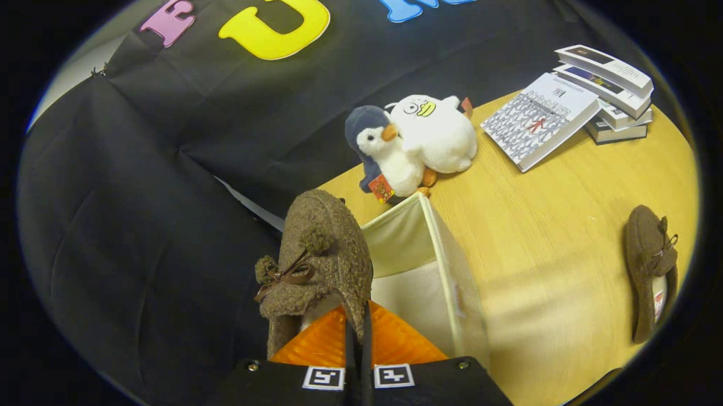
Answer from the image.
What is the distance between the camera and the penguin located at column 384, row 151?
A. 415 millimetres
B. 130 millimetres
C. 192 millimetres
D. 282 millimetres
A
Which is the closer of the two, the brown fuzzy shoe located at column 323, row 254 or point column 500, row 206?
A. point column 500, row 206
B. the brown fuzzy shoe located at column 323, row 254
B
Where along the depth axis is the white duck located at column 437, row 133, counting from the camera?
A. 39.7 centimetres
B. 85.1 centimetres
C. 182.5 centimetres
A
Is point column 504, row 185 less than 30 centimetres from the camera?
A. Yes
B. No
B
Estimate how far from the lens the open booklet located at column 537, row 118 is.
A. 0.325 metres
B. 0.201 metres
A
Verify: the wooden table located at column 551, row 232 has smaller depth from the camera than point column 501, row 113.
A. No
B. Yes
B
